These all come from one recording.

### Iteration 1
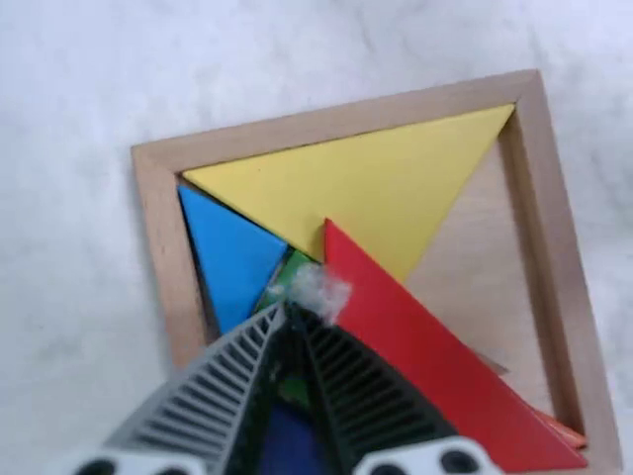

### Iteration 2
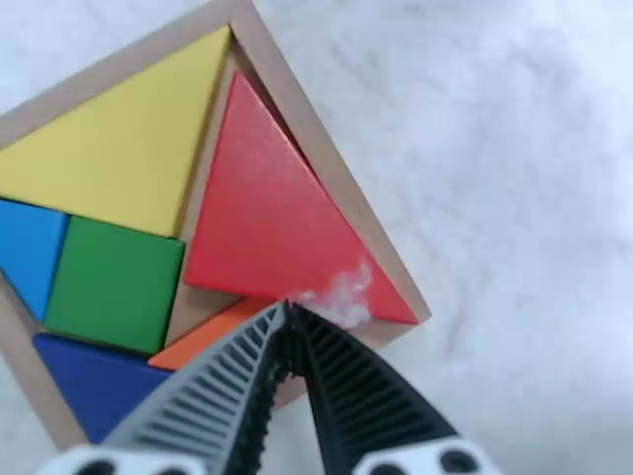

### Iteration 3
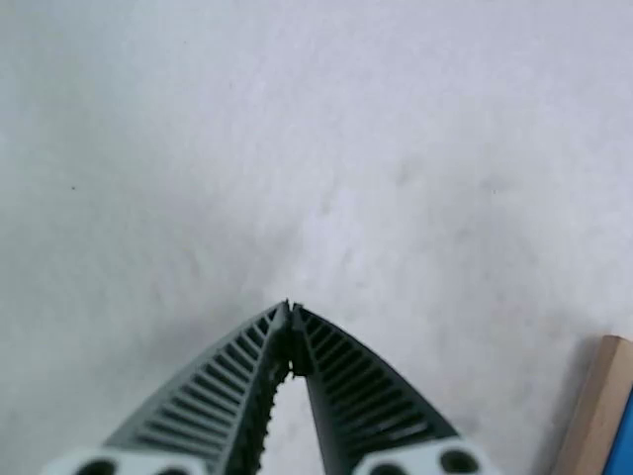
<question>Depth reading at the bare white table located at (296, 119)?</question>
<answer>Roughly 16.1 centimeters</answer>
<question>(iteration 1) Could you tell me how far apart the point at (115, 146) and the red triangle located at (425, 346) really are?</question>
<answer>Roughly 10.6 centimeters</answer>
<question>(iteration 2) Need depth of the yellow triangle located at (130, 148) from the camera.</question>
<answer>Roughly 14.1 centimeters</answer>
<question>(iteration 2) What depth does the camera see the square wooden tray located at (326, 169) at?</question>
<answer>Roughly 14.3 centimeters</answer>
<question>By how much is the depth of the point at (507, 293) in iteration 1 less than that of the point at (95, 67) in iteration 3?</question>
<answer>2.1 centimeters</answer>
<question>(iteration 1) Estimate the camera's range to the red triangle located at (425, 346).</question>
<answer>Roughly 12.3 centimeters</answer>
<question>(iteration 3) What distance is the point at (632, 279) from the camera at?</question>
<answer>Roughly 16.6 centimeters</answer>
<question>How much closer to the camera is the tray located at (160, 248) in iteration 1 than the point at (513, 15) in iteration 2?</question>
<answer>2.6 centimeters</answer>
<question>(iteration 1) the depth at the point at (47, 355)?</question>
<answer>Roughly 13.1 centimeters</answer>
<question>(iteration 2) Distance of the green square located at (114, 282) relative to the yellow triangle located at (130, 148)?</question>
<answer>Roughly 4.2 centimeters</answer>
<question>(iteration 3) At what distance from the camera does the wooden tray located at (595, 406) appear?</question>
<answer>Roughly 15.0 centimeters</answer>
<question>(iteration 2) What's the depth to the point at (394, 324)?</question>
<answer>Roughly 14.2 centimeters</answer>
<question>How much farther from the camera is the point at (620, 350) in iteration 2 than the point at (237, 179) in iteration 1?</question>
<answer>2.4 centimeters</answer>
